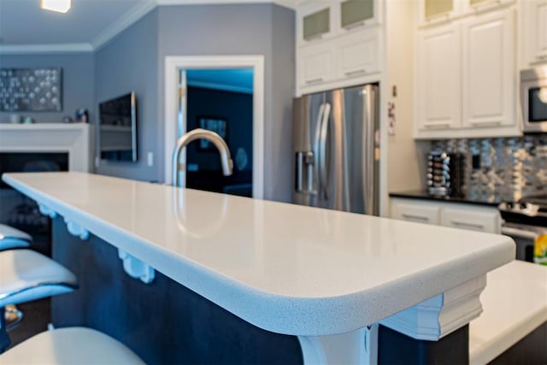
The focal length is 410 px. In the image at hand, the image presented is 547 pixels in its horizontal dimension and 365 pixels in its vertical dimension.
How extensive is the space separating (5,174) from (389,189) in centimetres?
246

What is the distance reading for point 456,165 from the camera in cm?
324

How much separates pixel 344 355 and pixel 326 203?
2711mm

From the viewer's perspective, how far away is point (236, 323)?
806mm

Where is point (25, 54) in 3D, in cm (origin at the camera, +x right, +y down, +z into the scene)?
(-327, -169, 536)

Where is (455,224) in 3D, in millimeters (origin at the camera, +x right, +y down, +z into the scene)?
(1244, 287, 2789)

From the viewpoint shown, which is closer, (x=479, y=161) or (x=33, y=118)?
(x=479, y=161)

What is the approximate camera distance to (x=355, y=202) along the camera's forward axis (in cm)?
310

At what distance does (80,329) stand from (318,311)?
2.87 ft

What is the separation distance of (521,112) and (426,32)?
3.18ft

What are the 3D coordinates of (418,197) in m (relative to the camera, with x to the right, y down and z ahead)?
(1.05, 0.11, 2.96)

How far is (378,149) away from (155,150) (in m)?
2.02

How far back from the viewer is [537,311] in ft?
2.60

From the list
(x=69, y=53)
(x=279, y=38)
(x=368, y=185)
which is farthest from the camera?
(x=69, y=53)

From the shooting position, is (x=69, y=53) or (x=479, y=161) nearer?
(x=479, y=161)

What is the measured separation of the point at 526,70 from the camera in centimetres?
264

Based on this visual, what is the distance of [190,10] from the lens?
3.62 meters

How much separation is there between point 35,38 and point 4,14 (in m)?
0.86

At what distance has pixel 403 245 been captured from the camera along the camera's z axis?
1.78 feet

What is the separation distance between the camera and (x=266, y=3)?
3.55 m

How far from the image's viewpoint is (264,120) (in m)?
3.63

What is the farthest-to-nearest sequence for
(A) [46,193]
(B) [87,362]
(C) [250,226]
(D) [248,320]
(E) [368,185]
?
(E) [368,185] > (A) [46,193] > (B) [87,362] > (C) [250,226] > (D) [248,320]

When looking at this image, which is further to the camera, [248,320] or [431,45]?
[431,45]
